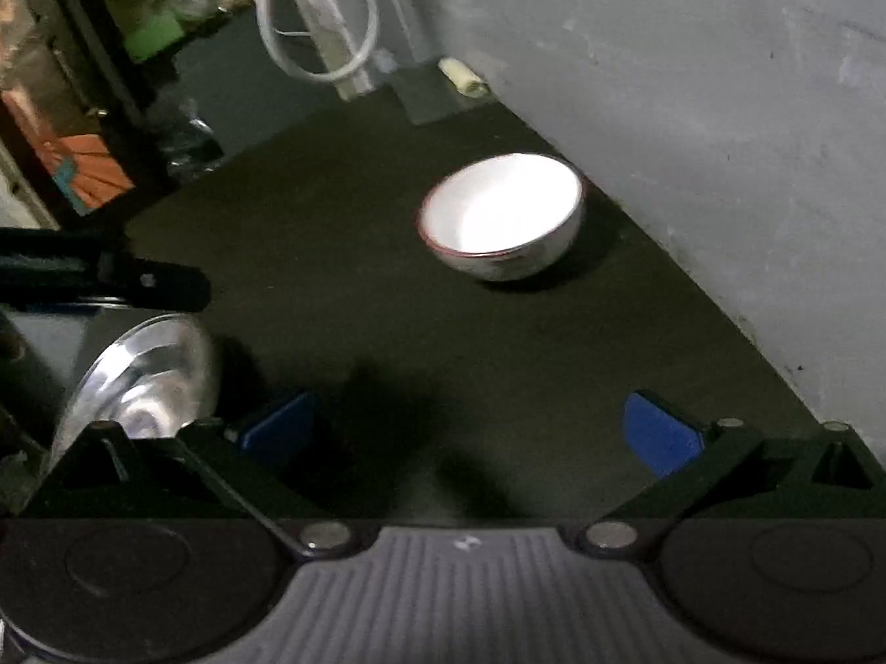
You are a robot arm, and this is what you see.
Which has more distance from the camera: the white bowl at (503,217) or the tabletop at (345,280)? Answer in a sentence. Of the tabletop at (345,280) and the white bowl at (503,217), the more distant from the viewpoint is the tabletop.
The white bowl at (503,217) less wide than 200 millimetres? Yes.
